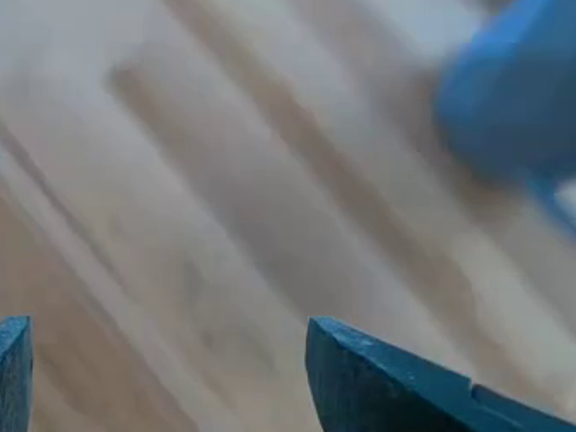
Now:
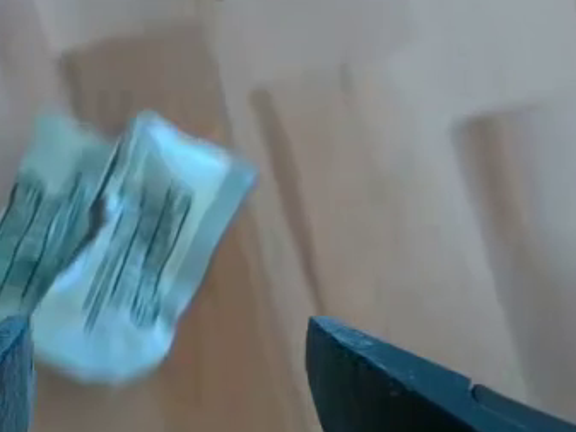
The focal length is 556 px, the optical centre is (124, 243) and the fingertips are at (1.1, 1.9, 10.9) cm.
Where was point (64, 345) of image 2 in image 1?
out of view
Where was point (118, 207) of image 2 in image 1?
out of view
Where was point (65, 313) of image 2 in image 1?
out of view
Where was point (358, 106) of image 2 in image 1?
[40, 88]
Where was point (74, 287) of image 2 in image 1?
out of view
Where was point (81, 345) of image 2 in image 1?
out of view
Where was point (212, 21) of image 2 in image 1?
out of view
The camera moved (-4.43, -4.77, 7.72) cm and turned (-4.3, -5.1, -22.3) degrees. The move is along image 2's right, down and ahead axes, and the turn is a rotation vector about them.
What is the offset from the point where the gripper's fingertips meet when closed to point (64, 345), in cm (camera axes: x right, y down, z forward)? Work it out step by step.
Same point in image 1: out of view, so can't triangulate
Depth ≈ 12.5 cm
Right of the camera = (x − centre x) × depth / focal length = (64 − 124) × 12.5 / 556 = -1.3 cm
Down from the camera = (y − centre y) × depth / focal length = (345 − 243) × 12.5 / 556 = 2.3 cm
Offset = (right, down, depth) − fingertips = (-1.3, 2.3, 12.5) − (1.1, 1.9, 10.9) = (-2.4, 0.4, 1.6) cm
Between the fingers? maybe
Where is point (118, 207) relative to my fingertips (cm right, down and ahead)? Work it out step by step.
Same point in image 1: out of view, so can't triangulate
Depth ≈ 13.1 cm
Right of the camera = (x − centre x) × depth / focal length = (118 − 124) × 13.1 / 556 = -0.1 cm
Down from the camera = (y − centre y) × depth / focal length = (207 − 243) × 13.1 / 556 = -0.8 cm
Offset = (right, down, depth) − fingertips = (-0.1, -0.8, 13.1) − (1.1, 1.9, 10.9) = (-1.2, -2.7, 2.2) cm
Between the fingers? no
